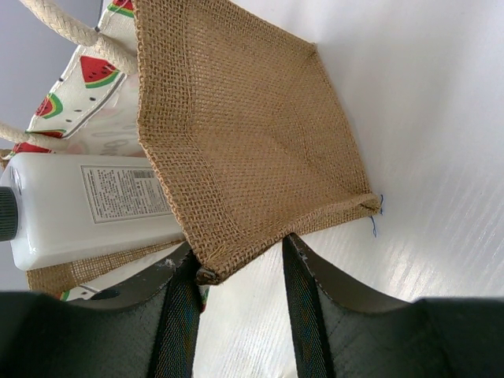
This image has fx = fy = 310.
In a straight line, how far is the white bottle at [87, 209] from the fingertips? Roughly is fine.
My estimate: 0.14 meters.

